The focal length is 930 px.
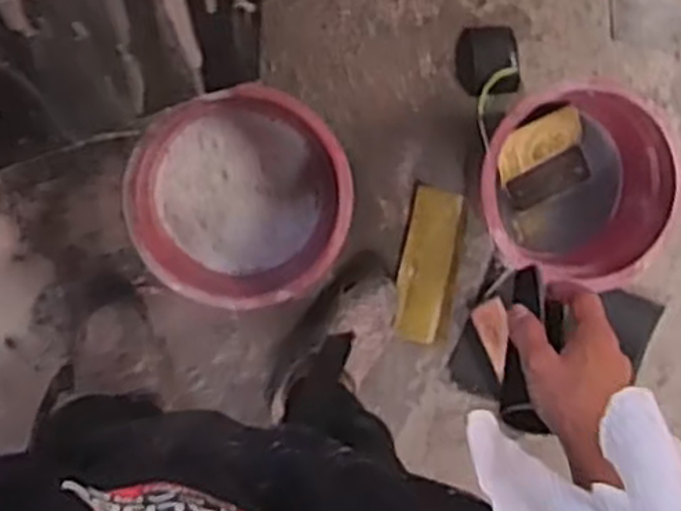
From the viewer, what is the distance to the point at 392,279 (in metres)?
1.427

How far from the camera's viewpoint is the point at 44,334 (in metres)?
1.401

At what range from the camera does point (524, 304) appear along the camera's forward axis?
0.719 meters

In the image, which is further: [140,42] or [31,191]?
[31,191]

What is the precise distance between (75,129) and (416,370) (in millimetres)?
782

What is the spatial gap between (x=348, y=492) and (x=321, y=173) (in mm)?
919

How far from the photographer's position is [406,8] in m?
1.373

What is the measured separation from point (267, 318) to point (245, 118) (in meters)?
0.321

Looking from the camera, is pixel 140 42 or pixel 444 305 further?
pixel 444 305

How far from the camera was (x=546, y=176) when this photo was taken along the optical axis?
4.405ft

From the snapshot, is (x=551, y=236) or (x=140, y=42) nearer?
(x=140, y=42)

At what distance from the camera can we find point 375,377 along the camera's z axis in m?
1.457

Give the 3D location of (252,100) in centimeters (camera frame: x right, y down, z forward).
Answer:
(-11.2, -19.8, 117.9)

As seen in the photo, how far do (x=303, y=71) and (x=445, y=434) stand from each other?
1.992ft

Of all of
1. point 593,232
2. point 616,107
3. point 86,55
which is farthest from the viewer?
point 593,232

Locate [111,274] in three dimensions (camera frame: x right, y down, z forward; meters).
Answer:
(-0.339, 0.026, 1.398)

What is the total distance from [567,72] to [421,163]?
0.272m

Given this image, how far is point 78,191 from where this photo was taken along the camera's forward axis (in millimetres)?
1372

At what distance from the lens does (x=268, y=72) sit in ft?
4.445

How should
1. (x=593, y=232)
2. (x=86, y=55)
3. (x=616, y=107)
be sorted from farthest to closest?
(x=593, y=232) → (x=616, y=107) → (x=86, y=55)

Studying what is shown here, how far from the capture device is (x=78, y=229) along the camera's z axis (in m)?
1.386

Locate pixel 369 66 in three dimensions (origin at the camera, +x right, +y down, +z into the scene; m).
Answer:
(0.044, -0.282, 1.376)

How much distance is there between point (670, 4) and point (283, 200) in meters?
0.676
